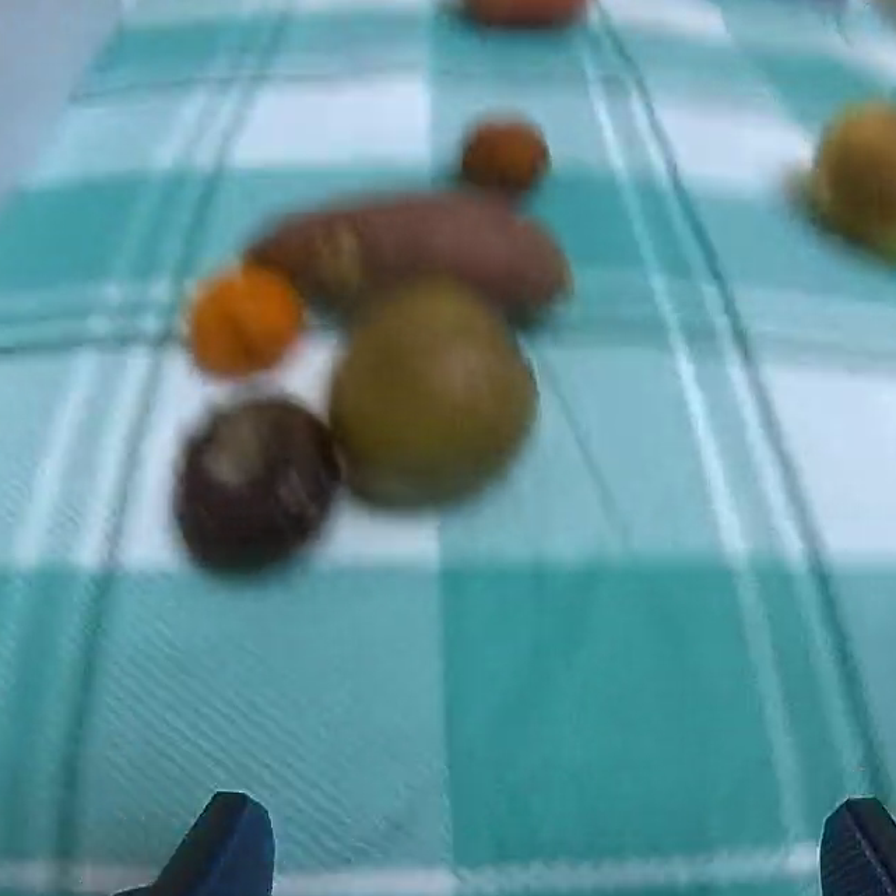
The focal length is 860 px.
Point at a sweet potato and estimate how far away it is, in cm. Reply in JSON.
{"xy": [411, 249], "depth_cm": 21.4}
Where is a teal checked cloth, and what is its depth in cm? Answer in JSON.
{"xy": [624, 661], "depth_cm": 18.8}
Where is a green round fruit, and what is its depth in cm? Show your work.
Position in the image: (435, 393)
Opposite edges: (394, 288), (465, 501)
Size in pixels = √((465 - 394)² + (501 - 288)²) = 225 px
Actual size ≈ 5.1 cm
Distance = focal length · actual size / size in pixels = 860 · 5.1 / 225 = 19.5 cm
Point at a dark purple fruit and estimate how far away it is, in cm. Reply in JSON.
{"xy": [256, 480], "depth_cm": 17.6}
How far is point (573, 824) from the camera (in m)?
0.166
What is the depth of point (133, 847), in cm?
15.1
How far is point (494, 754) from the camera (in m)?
0.172
